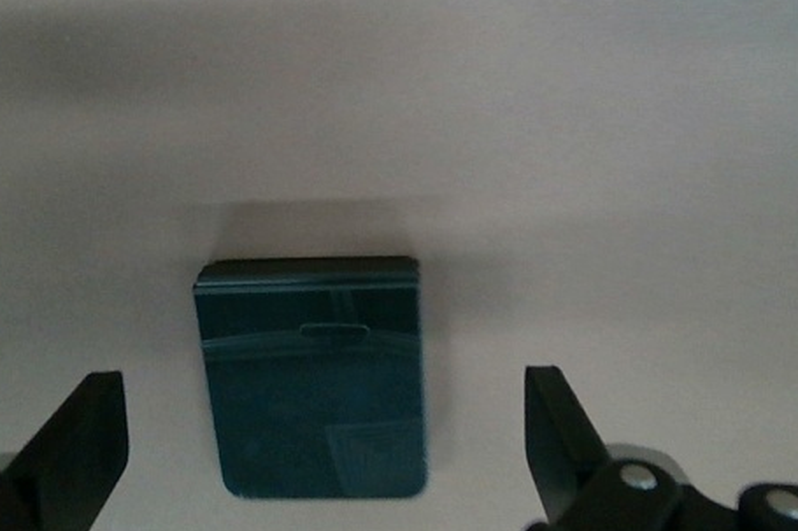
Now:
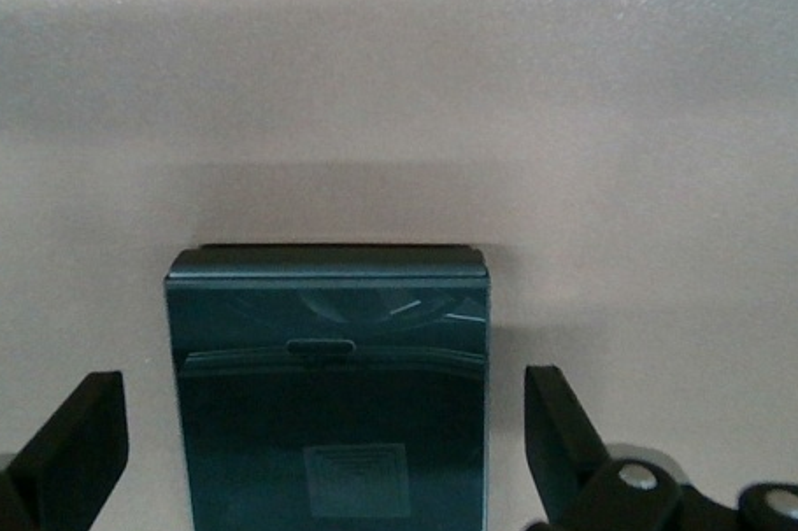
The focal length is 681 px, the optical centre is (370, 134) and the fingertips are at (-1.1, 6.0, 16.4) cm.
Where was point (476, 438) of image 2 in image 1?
[417, 394]
